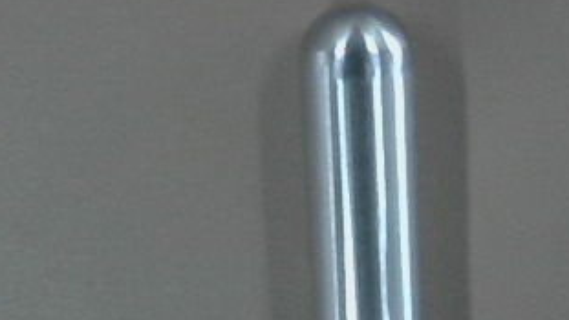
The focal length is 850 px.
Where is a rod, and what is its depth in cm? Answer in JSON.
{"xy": [357, 48], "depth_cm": 17.5}
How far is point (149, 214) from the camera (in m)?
0.20
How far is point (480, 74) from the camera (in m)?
0.19
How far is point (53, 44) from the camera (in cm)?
19.2
